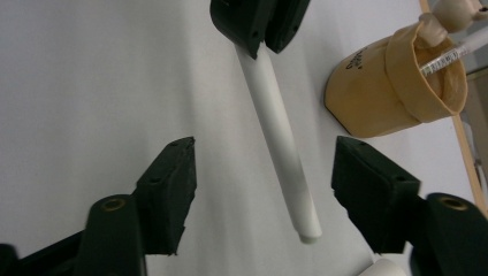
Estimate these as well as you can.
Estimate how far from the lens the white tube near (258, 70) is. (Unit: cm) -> 10.0
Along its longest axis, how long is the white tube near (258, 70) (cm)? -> 8.6
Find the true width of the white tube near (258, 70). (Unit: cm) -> 1.1
